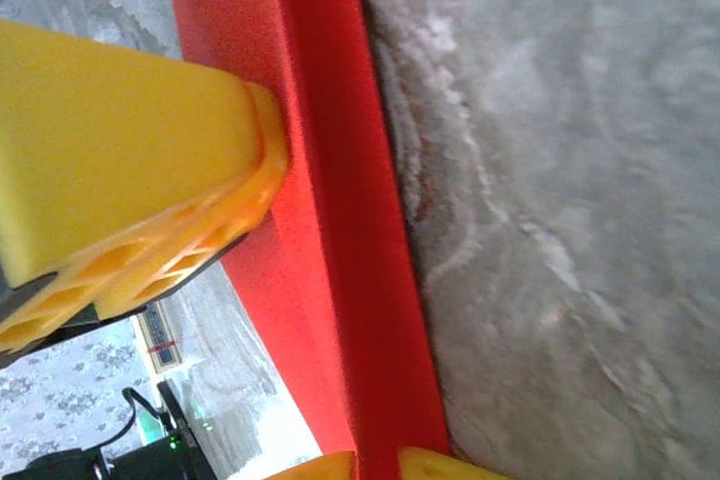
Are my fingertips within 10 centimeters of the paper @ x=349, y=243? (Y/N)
Y.
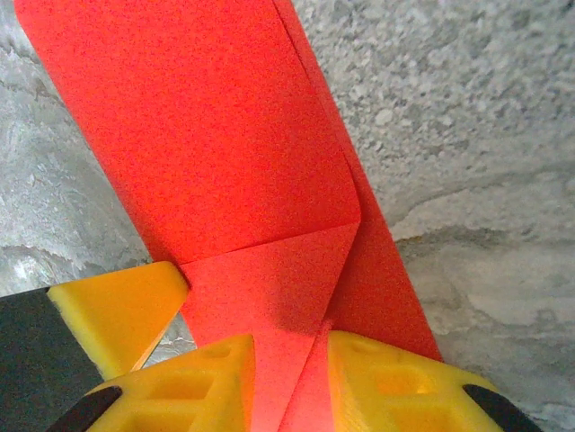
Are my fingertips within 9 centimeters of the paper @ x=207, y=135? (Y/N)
Y.
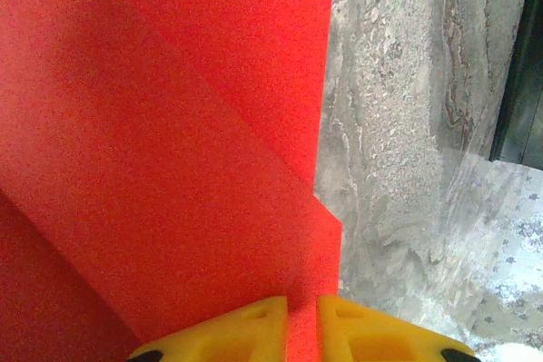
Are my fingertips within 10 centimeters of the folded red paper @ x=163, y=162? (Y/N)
Y.
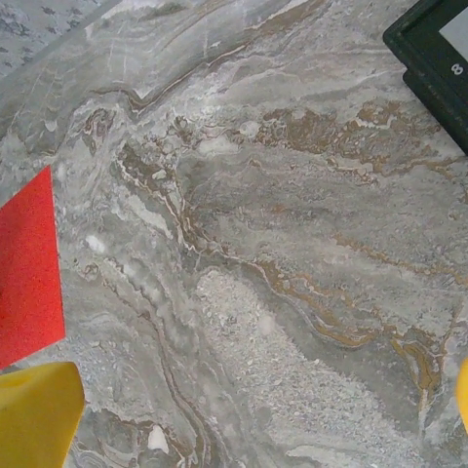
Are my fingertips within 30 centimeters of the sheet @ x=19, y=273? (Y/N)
N.
